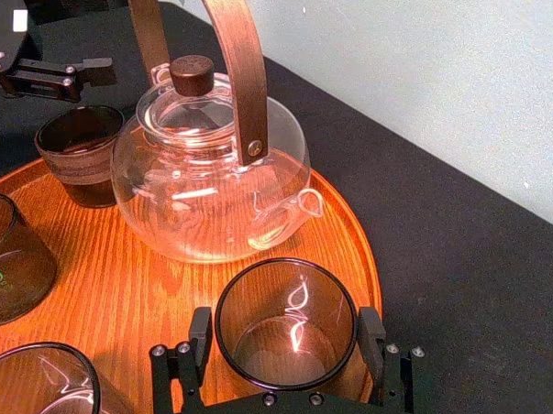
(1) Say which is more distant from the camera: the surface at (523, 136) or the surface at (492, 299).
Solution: The surface at (523, 136) lies farther out.
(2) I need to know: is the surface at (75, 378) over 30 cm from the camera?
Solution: No
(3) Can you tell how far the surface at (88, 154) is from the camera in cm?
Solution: The camera is 26.4 cm from the surface at (88, 154).
